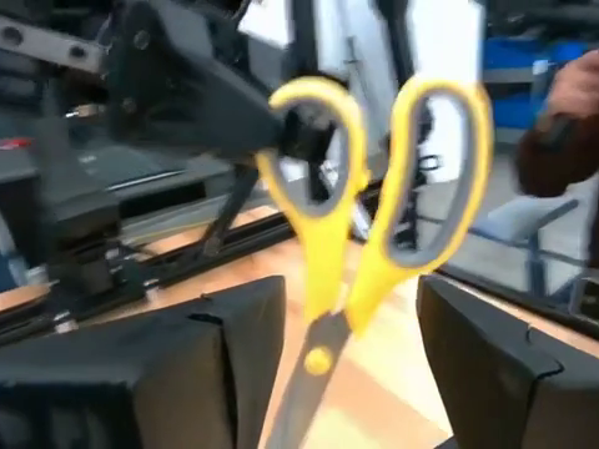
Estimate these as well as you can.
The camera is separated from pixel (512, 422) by 0.06 m.
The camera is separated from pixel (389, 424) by 0.32 m.
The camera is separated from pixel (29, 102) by 0.17 m.
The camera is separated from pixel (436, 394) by 0.34 m.
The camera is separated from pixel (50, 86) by 0.17 m.
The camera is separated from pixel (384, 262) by 0.14 m.
